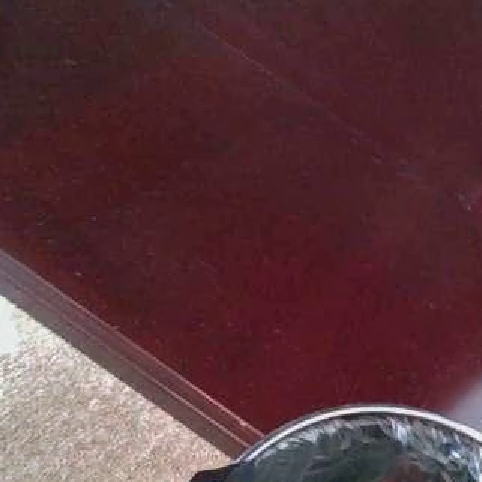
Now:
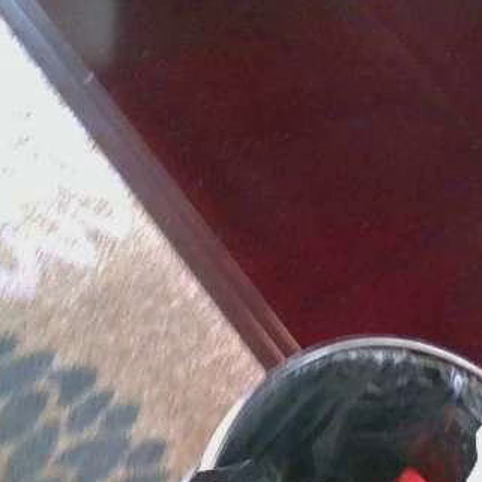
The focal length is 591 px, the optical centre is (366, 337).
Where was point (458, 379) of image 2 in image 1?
[401, 429]
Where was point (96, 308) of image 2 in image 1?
[8, 440]
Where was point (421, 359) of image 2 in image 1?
[358, 421]
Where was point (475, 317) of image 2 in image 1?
[406, 319]
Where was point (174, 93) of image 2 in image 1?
[20, 182]
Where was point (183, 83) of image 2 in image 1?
[27, 167]
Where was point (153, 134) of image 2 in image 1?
[10, 235]
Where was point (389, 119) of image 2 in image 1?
[260, 138]
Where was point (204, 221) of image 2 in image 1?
[95, 313]
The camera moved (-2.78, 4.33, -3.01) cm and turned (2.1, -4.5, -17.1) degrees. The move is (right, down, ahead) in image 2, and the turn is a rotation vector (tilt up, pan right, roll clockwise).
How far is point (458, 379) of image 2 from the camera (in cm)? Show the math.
Same point in image 1: (401, 429)
Lens distortion: small
Without the rotation = (401, 429) rotated by (-2.1, 4.5, 17.1) degrees = (415, 465)
Shift in y = 465 - 379 = 86 px
Pixels from centre = 465 - 337 = 128 px
Depth = (focal length × move down - pixels from centre × move ahead) / shift = (591 × 4.33 - 128 × (-3.01)) / 86 = (2559.03 - (-385.28)) / 86 = 2944.31 / 86 = 34.2 cm
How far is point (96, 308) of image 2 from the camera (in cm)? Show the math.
Same point in image 1: (8, 440)
Lens distortion: too large to triangulate
Depth by eye ≈ 53.3 cm
